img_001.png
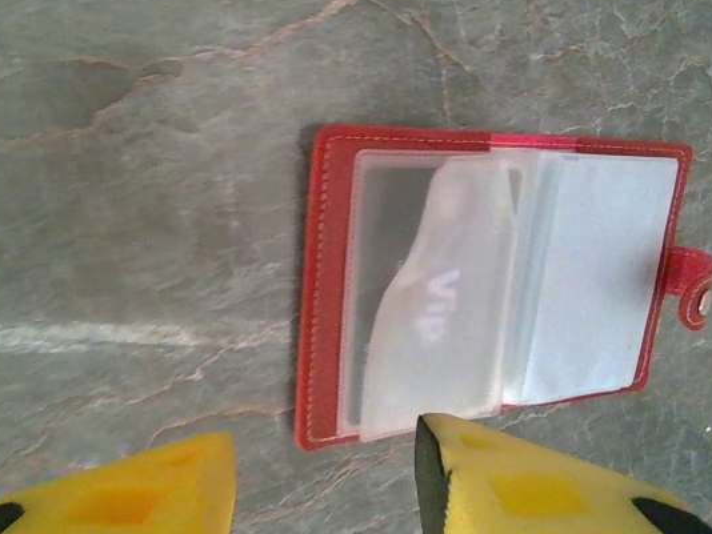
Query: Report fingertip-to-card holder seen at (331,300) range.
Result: Roughly 2.7 inches
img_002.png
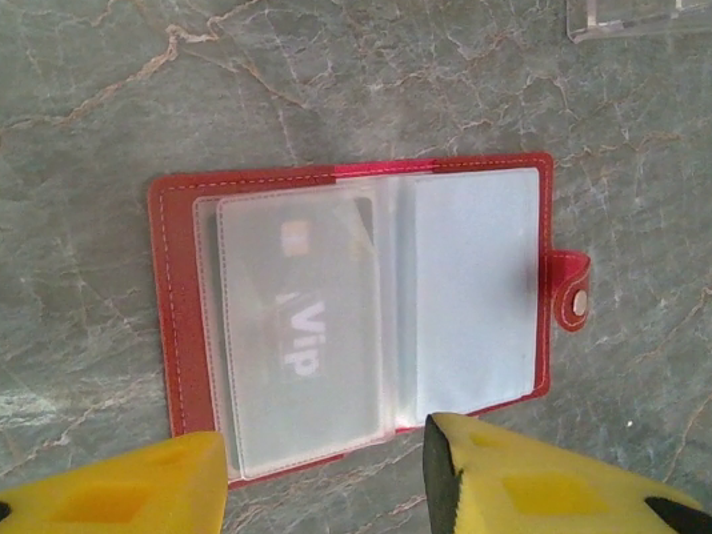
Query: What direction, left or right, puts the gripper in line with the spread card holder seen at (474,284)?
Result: Right
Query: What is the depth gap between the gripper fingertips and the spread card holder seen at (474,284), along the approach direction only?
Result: Roughly 4.1 inches
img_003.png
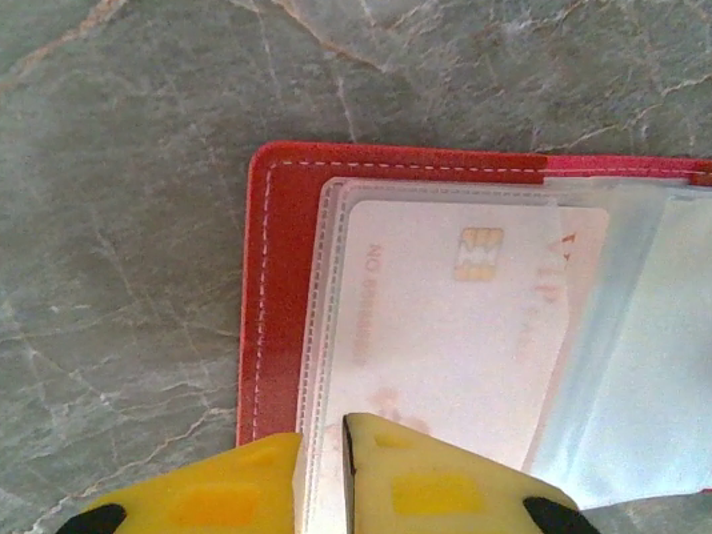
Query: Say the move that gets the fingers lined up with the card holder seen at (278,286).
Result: 0.4 inches left / 0.7 inches up
